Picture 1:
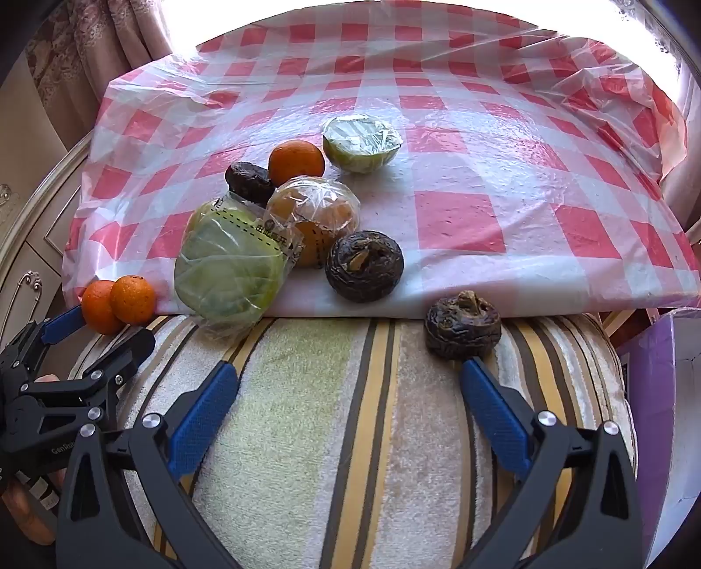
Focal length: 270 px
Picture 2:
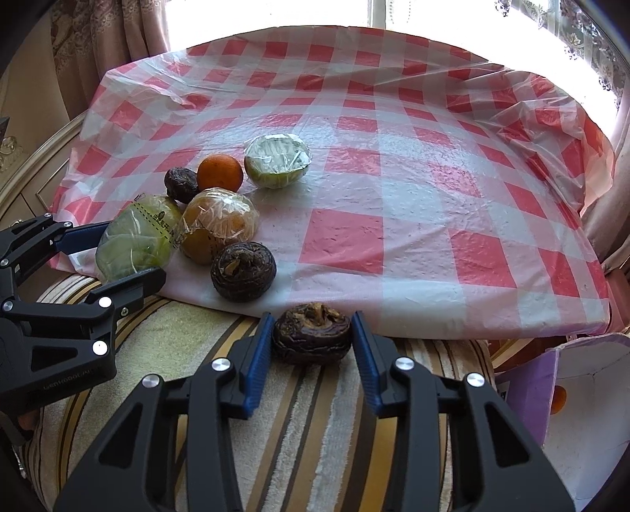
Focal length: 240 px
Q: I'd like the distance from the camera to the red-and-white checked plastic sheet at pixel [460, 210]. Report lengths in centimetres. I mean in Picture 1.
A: 17 centimetres
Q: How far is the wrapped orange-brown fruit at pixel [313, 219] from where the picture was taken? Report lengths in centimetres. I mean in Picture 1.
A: 14 centimetres
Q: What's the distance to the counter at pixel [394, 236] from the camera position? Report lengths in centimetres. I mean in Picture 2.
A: 17 centimetres
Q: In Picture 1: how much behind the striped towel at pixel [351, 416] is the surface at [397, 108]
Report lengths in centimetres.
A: 18 centimetres
